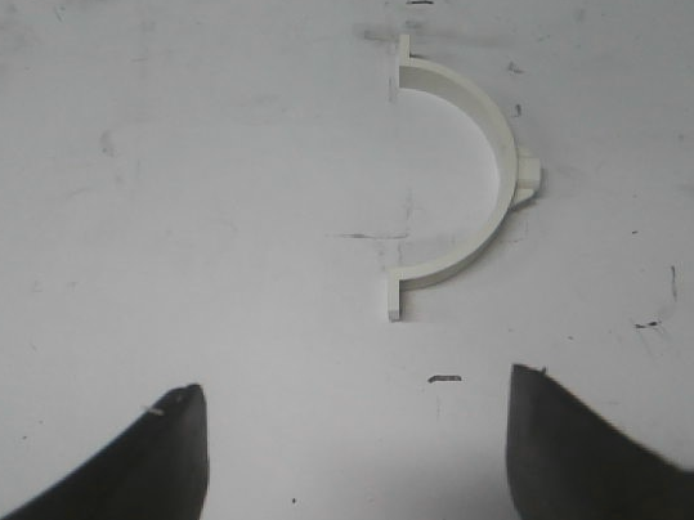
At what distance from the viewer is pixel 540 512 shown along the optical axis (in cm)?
10.1

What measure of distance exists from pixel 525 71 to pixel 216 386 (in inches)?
9.13

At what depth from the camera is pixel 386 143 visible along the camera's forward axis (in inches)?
13.34

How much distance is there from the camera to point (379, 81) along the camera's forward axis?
35.1cm

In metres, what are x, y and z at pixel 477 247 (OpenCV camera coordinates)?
(0.061, -0.006, 0.296)

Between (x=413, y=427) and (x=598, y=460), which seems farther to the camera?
(x=413, y=427)

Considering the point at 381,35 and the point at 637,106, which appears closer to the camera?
the point at 637,106

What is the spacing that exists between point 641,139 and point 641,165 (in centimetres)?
1.5

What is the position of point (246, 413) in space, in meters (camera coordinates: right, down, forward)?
(-0.047, 0.073, 0.301)

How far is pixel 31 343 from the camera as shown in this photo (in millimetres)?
320

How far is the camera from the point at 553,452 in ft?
0.309

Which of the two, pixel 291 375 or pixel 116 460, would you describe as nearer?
pixel 116 460

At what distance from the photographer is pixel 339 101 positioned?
0.349 meters

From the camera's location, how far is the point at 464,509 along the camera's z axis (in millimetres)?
280

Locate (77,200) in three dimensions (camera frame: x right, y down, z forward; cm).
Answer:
(-14.4, -3.2, 34.3)

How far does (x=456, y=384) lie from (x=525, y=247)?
7.6 centimetres

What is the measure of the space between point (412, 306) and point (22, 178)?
223 mm

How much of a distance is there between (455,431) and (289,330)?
0.092 meters

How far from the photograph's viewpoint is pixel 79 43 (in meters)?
0.375

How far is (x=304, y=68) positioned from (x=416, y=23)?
69 millimetres

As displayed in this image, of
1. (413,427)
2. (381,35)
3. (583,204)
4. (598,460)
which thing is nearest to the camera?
(598,460)

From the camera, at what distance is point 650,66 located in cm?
34.0

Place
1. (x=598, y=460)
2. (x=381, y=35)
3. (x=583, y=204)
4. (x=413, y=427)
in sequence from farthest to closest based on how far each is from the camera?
1. (x=381, y=35)
2. (x=583, y=204)
3. (x=413, y=427)
4. (x=598, y=460)
